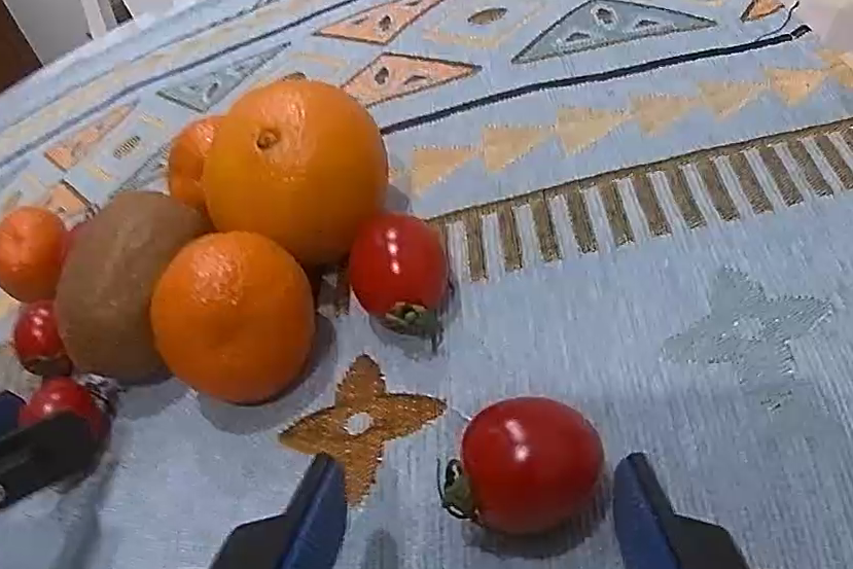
Q: True or false: from the camera, it is false that the red tomato at (x=530, y=460) is right of the kiwi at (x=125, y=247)?
A: false
Q: Suppose the picture is shown in a mirror. Does the kiwi then appear on the left?
A: no
Q: If this photo were printed on thin paper and viewed from the printed side, on which side would the cloth at (x=702, y=242) be: left or right?
A: right
